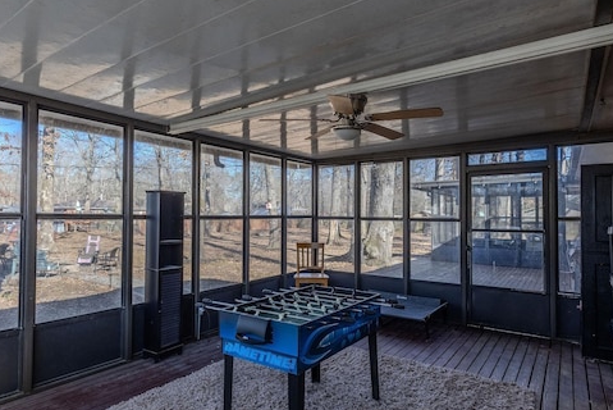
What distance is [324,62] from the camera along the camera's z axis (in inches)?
108

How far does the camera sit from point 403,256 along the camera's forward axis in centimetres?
631

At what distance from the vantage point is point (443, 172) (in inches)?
236

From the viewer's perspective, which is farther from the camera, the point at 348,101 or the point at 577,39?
the point at 348,101

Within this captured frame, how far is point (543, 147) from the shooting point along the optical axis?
5.23 meters

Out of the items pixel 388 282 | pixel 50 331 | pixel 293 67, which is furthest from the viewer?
pixel 388 282

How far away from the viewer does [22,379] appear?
3329 mm

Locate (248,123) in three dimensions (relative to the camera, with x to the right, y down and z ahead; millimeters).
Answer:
(-662, -926, 4462)

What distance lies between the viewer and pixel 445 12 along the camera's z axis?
208 centimetres

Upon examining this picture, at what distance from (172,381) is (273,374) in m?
0.95

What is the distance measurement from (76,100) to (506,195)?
5.30 meters

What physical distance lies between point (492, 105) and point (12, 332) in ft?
15.8

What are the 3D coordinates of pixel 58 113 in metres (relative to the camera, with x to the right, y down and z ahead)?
(-2.37, -0.87, 3.66)

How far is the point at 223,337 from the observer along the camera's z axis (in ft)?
9.04

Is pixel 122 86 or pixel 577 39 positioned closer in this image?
pixel 577 39

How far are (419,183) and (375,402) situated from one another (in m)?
3.75

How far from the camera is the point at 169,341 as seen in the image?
4.20 meters

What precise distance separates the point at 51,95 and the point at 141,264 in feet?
6.30

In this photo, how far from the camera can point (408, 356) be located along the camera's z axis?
439cm

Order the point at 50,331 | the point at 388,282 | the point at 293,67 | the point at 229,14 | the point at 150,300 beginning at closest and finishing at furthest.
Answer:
1. the point at 229,14
2. the point at 293,67
3. the point at 50,331
4. the point at 150,300
5. the point at 388,282

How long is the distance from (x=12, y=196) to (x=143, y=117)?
58.3 inches

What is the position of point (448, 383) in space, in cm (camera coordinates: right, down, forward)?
(130, 164, 365)
